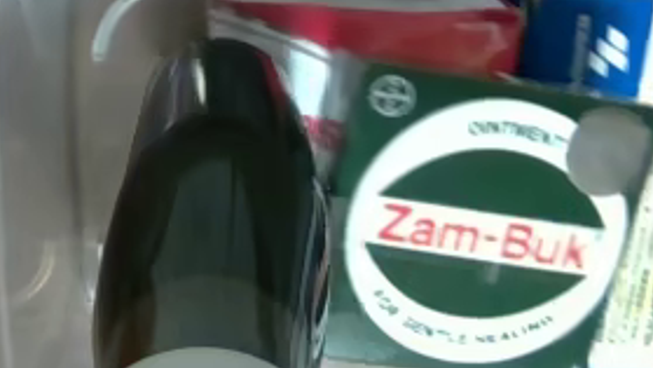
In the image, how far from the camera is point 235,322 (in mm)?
94

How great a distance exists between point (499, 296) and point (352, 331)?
0.031m

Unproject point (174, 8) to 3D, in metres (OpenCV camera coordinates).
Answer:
(-0.041, -0.048, 0.201)

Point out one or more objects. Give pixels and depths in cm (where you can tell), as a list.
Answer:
- dark bottle (214,244): 10.4 cm
- blue-and-white packet (588,33): 18.5 cm
- red packet (363,41): 17.4 cm
- green Zam-Buk box (492,230)

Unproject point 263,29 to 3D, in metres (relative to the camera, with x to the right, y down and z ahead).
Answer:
(-0.015, -0.035, 0.171)

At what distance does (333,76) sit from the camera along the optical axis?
0.171 m

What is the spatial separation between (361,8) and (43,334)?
13.8 centimetres

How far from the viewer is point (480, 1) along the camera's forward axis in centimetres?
18.3

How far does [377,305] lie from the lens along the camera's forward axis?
0.163m

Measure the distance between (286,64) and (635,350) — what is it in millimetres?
122

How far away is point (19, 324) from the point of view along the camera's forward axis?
22.4 cm

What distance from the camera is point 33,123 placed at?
0.206m

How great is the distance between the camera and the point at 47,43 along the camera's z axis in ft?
0.655

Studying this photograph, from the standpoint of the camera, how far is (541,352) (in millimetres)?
172

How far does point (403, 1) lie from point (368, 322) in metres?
0.073
